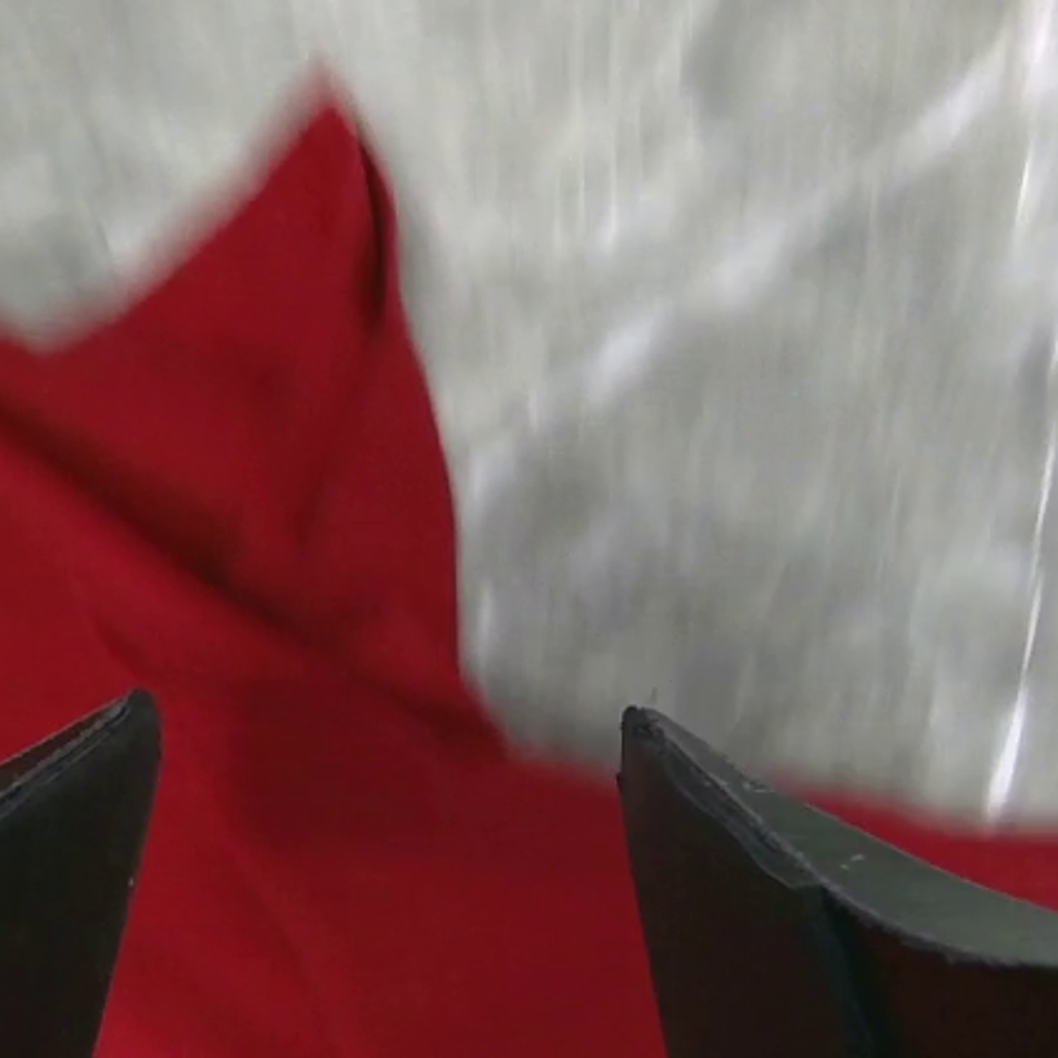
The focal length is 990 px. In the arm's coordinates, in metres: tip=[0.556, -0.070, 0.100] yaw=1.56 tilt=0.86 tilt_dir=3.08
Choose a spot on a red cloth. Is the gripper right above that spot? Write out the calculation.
Red cloth: at (382, 996)
Going straight down, the gripper lands at: (381, 679)
Offset right in the picture ≈ 0.001 m
Offset up in the picture ≈ -0.078 m
Picture right, in the arm's axes = (cos(yaw), sin(yaw)) = (cos(1.56), sin(1.56)) = (0.011, 1.000)
Picture up, in the arm's axes = (-sin(yaw), cos(yaw)) = (-1.000, 0.011)
Move = offset right × picture right + offset up × picture up = 0.001 × (0.011, 1.000) + (-0.078) × (-1.000, 0.011) = (0.078, 0.000) m
Goal = tip + move = (0.556, -0.070) + (0.078, 0.000) = (0.634, -0.070) m
Distance to move = √(0.078² + 0.000²) = 0.078 m
Lined up (within 0.02 m)? 0.078 ≥ 0.02, so no
